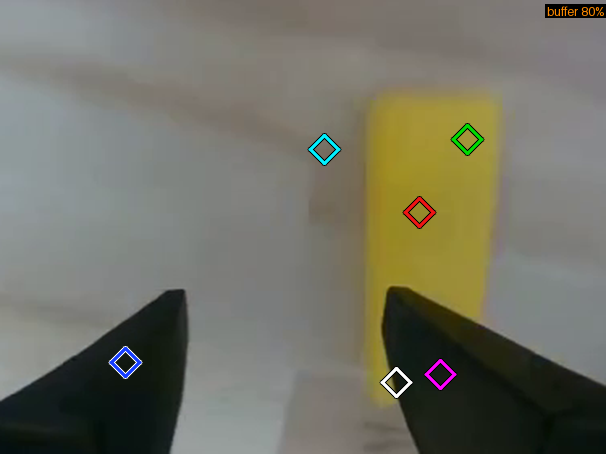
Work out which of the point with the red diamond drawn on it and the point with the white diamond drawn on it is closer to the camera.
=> I'd say the point with the white diamond drawn on it.
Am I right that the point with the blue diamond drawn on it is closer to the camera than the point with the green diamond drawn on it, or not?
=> Yes.
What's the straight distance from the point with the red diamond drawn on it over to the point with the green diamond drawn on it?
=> Roughly 0.020 m in a straight line.
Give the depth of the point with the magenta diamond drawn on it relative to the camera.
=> About 0.085 m from the camera.
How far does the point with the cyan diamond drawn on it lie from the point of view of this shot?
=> 0.130 m, roughly.
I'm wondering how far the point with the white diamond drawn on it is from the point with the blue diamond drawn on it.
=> 0.054 m or so.
